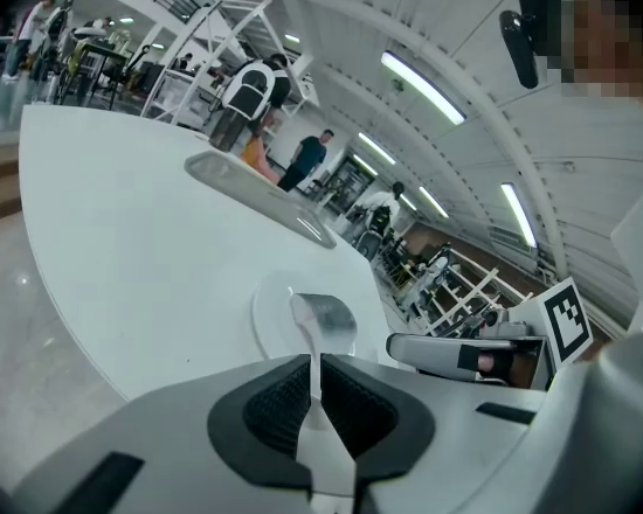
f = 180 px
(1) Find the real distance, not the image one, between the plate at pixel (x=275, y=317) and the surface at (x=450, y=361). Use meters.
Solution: about 0.15 m
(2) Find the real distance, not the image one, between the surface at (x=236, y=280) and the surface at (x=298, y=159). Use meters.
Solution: about 3.51 m
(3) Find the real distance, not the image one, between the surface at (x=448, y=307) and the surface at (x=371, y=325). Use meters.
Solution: about 4.33 m
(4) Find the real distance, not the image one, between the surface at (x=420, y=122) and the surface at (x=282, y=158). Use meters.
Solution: about 4.31 m
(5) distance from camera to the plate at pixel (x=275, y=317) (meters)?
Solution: about 0.14 m
